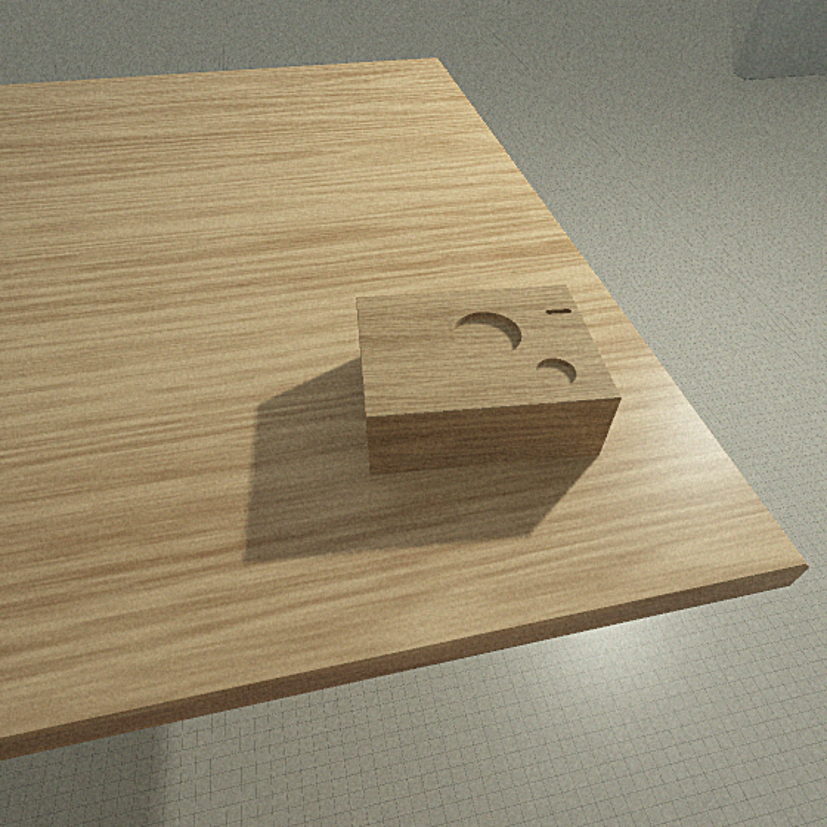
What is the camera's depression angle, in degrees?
48°
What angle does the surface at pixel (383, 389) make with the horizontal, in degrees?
0°
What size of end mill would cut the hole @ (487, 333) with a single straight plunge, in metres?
0.05 m
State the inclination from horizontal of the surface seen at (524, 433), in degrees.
90°
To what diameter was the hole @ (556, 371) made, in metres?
0.03 m
